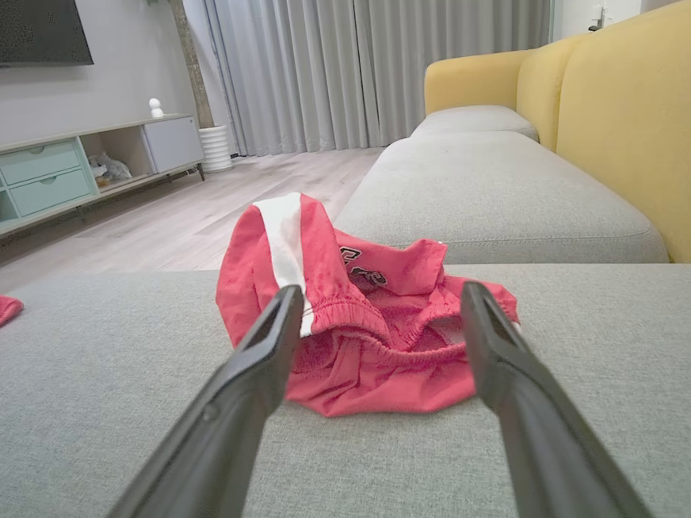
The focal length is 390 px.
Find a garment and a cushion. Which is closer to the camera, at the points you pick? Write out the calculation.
Garment: at (378, 362), depth ≈ 25.6 cm
Cushion: at (476, 190), depth ≈ 73.4 cm
Compare the depths: 25.6 < 73.4
Answer: garment
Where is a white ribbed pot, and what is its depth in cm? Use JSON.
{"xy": [212, 135], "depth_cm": 315.8}
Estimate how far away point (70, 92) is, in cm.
231.0
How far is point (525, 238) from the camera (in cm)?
60.1
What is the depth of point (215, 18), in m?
3.52
